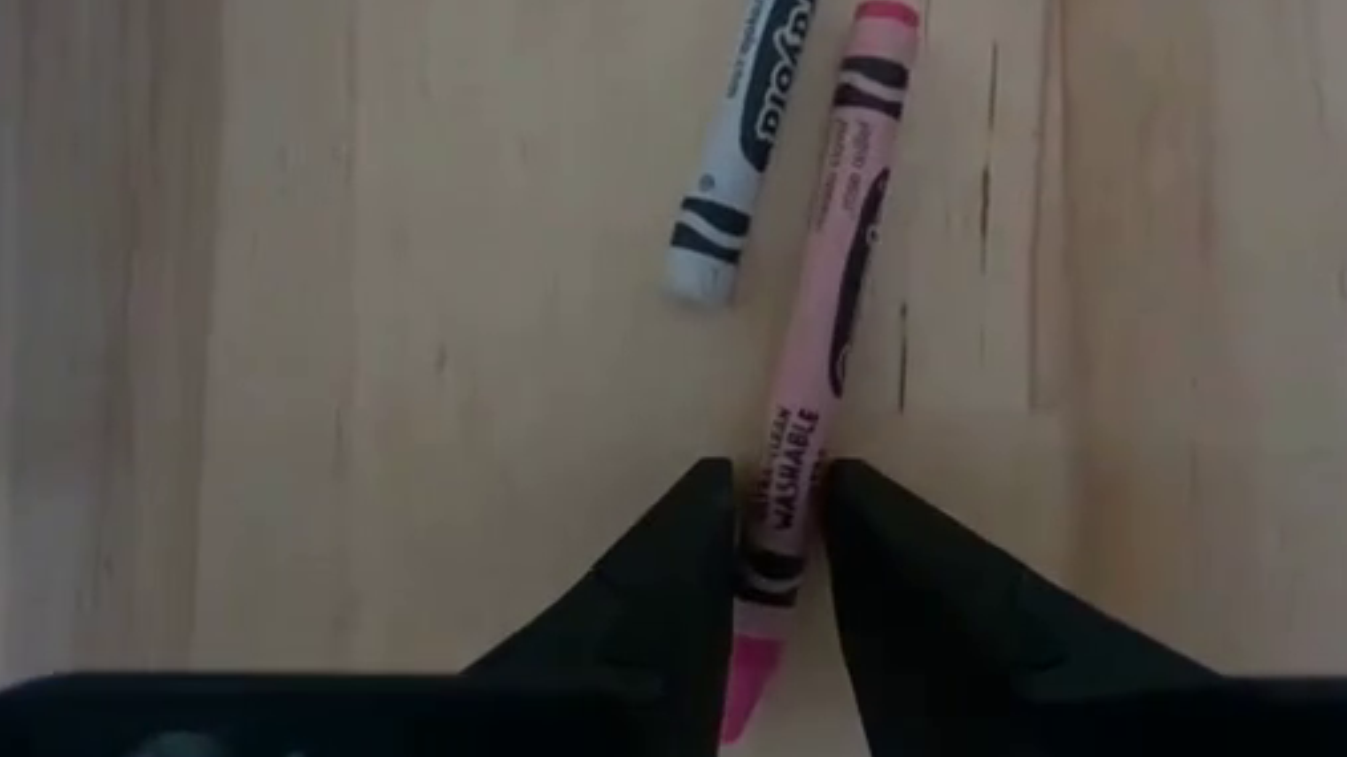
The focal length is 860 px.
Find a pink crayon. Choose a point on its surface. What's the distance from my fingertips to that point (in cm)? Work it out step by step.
Where the fingertips would meet: at (797, 503), depth ≈ 11.0 cm
Pink crayon: at (880, 54), depth ≈ 8.7 cm
Forward = object depth − fingertip depth = 8.7 − 11.0 = -2.3 cm
Right of the fingertips ≈ 0.6 cm
Down from the fingertips ≈ -4.9 cm
Straight-line distance = √(forward² + right² + down²) = √((-2.3)² + 0.6² + (-4.9)²) = 5.4 cm
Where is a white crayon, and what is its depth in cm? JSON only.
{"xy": [708, 237], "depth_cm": 9.1}
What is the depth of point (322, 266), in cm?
9.8
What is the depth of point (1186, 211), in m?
0.094
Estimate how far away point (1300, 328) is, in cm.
9.5
